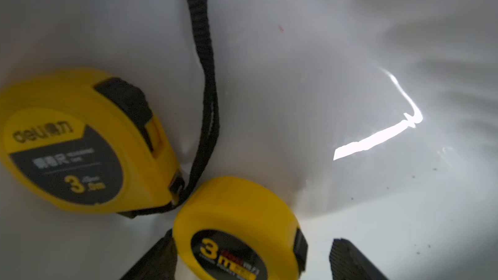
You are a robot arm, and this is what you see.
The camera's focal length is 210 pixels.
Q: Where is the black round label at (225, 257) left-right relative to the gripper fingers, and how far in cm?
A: It comes to 1.2 cm to the left.
